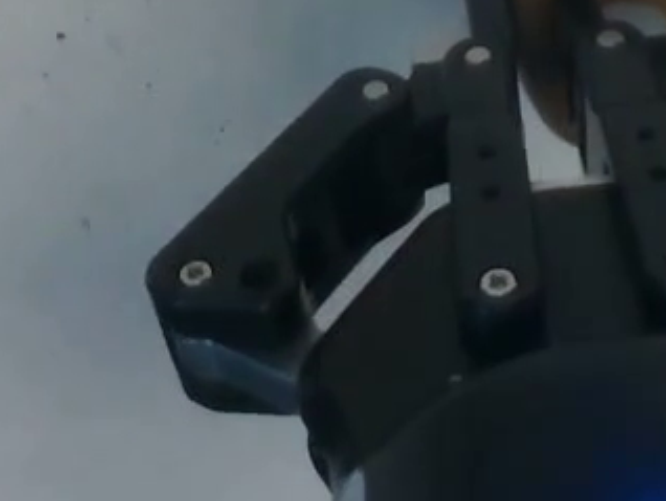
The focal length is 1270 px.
what depth is the point at (61, 219) at
Use cm.
roughly 38.2 centimeters
The point at (24, 63) is how far from the camera in cm?
roughly 33.7 centimeters
Roughly how far is the point at (53, 72) from the point at (61, 219) in the actual scene in cm?
roughly 5.8 centimeters
What depth would a depth sensor at the camera report for the point at (97, 225) in cm?
roughly 38.4 centimeters
is the camera less than 75 centimeters away from the point at (321, 32)
Reply YES or NO.
YES
Give an estimate of the distance between the point at (59, 131) and the point at (24, 63). Use cm.
roughly 2.5 centimeters
please estimate depth for the point at (59, 131)
Use cm.
roughly 35.5 centimeters
